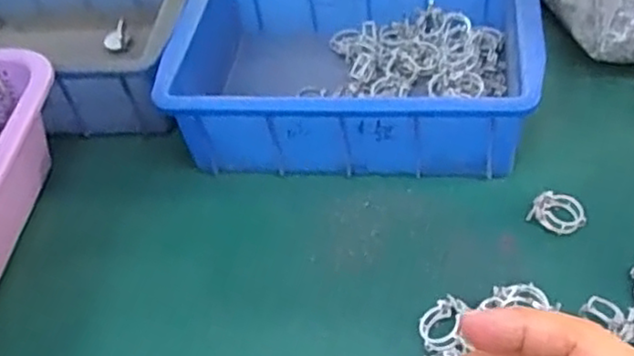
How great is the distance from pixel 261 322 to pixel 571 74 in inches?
11.84

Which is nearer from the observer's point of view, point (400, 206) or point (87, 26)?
point (400, 206)

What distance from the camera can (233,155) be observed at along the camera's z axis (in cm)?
45.9

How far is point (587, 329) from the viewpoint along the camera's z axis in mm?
202

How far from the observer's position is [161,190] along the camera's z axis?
1.539 feet

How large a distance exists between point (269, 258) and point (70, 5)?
1.108 feet

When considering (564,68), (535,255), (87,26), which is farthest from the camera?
(87,26)

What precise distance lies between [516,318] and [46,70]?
35.2 centimetres

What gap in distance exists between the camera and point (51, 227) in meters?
0.46

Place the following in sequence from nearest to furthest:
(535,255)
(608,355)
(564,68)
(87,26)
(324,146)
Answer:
(608,355)
(535,255)
(324,146)
(564,68)
(87,26)

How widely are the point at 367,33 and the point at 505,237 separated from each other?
199mm

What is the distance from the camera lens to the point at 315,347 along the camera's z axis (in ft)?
1.22

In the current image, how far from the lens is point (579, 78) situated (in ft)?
1.62

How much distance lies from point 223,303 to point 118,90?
0.584 feet

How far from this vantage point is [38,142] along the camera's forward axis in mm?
441

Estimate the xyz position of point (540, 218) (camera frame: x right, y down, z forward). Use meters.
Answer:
(0.138, 0.025, 0.401)

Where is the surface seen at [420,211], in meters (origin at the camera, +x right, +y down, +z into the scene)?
(0.067, 0.022, 0.426)

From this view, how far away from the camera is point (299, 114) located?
0.42 metres

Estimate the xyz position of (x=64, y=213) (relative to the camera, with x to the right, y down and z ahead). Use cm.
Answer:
(-16.9, 2.4, 46.6)

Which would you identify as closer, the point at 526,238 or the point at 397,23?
the point at 526,238

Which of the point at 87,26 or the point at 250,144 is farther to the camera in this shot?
the point at 87,26

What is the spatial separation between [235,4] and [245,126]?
160mm

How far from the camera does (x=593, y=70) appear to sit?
1.626ft
